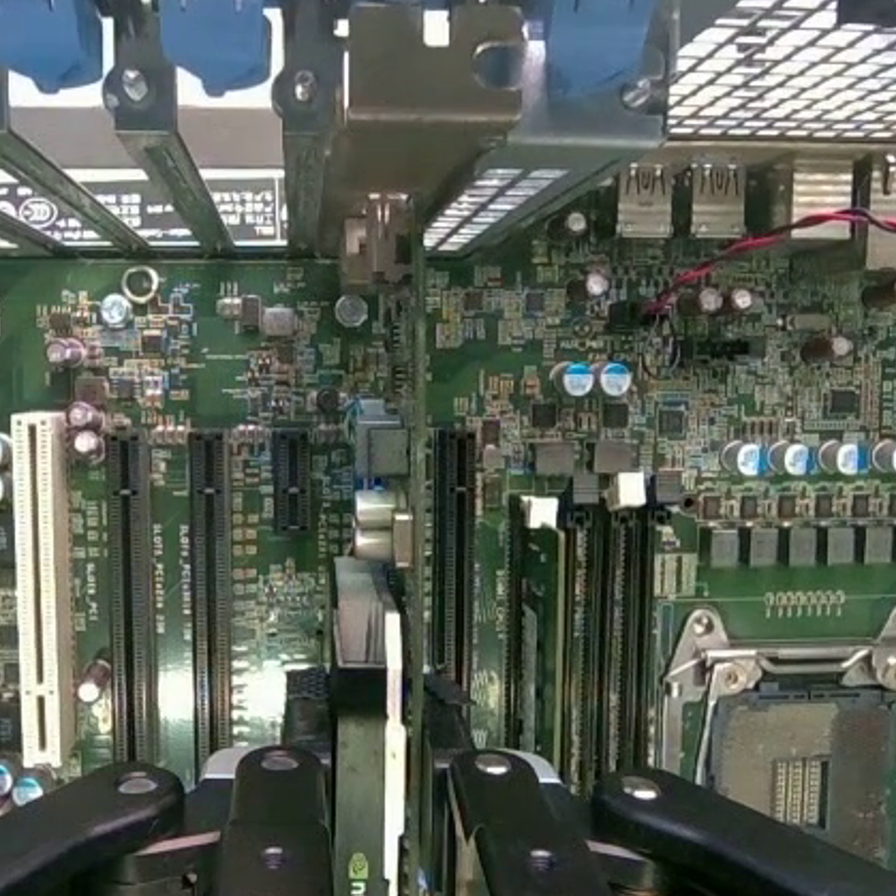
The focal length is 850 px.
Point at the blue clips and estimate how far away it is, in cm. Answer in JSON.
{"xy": [210, 1], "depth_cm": 8.7}
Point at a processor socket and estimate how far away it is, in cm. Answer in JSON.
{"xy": [805, 736], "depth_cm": 22.3}
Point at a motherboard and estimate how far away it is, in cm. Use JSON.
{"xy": [229, 341], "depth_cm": 21.1}
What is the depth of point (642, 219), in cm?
19.8
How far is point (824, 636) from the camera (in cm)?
22.2
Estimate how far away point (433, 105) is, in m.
0.100
